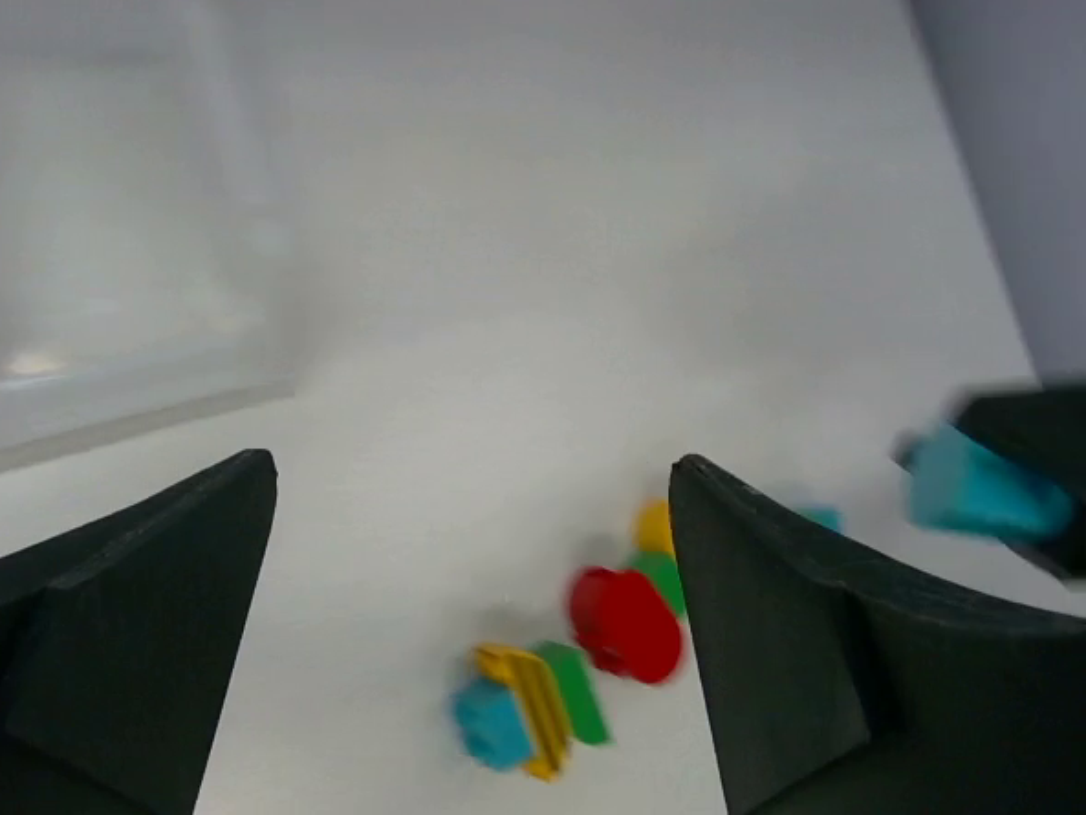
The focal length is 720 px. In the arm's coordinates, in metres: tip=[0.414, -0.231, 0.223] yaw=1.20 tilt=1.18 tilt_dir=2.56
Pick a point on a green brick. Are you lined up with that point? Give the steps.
Green brick: at (566, 660)
Spot straight below the gripper: (285, 520)
Error right in the image ≈ 0.129 m
Error up in the image ≈ -0.062 m
Image right, in the arm's axes = (cos(yaw), sin(yaw)) = (cos(1.20), sin(1.20)) = (0.362, 0.932)
Image up, in the arm's axes = (-sin(yaw), cos(yaw)) = (-0.932, 0.362)
Move = error right × image right + error up × image up = 0.129 × (0.362, 0.932) + (-0.062) × (-0.932, 0.362) = (0.104, 0.098) m
Goal = tip + move = (0.414, -0.231) + (0.104, 0.098) = (0.518, -0.133) m
Distance to move = √(0.104² + 0.098²) = 0.143 m
Lined up (within 0.02 m)? 0.143 ≥ 0.02, so no
